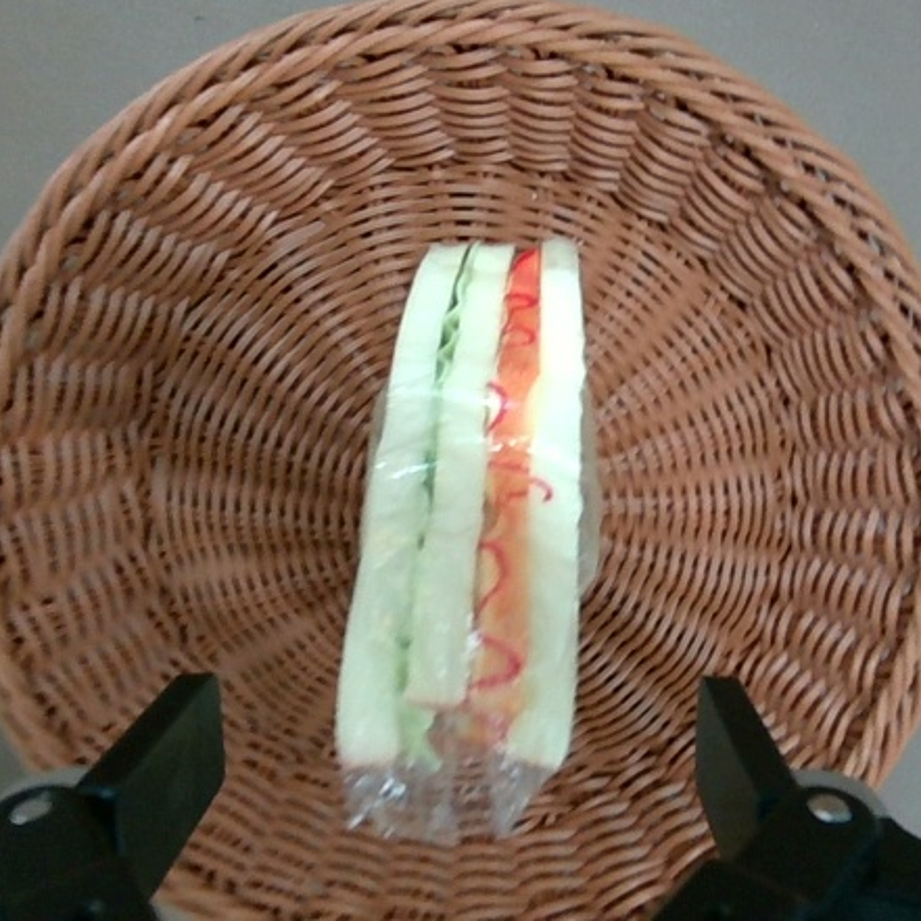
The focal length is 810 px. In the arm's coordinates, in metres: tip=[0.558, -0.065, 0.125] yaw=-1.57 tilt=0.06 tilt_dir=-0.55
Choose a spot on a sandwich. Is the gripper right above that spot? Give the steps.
Sandwich: pixel (473, 525)
Spot straight below the gripper: (465, 690)
Error right in the image ≈ 0.001 m
Error up in the image ≈ 0.028 m
Image right, in the arm's axes = (cos(yaw), sin(yaw)) = (cos(-1.57), sin(-1.57)) = (0.001, -1.000)
Image up, in the arm's axes = (-sin(yaw), cos(yaw)) = (1.000, 0.001)
Move = error right × image right + error up × image up = 0.001 × (0.001, -1.000) + 0.028 × (1.000, 0.001) = (0.028, -0.001) m
New position = tip + move = (0.558, -0.065) + (0.028, -0.001) = (0.586, -0.066) m
Length of the move = √(0.028² + (-0.001)²) = 0.028 m
Lined up (within 0.02 m)? 0.028 ≥ 0.02, so no
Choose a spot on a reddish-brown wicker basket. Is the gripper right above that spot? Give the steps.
Reddish-brown wicker basket: pixel (126, 337)
Spot straight below the gripper: (465, 690)
Error right in the image ≈ -0.106 m
Error up in the image ≈ 0.072 m
Image right, in the arm's axes = (cos(yaw), sin(yaw)) = (cos(-1.57), sin(-1.57)) = (0.001, -1.000)
Image up, in the arm's axes = (-sin(yaw), cos(yaw)) = (1.000, 0.001)
Move = error right × image right + error up × image up = -0.106 × (0.001, -1.000) + 0.072 × (1.000, 0.001) = (0.072, 0.106) m
New position = tip + move = (0.558, -0.065) + (0.072, 0.106) = (0.630, 0.041) m
Length of the move = √(0.072² + 0.106²) = 0.128 m
Lined up (within 0.02 m)? 0.128 ≥ 0.02, so no
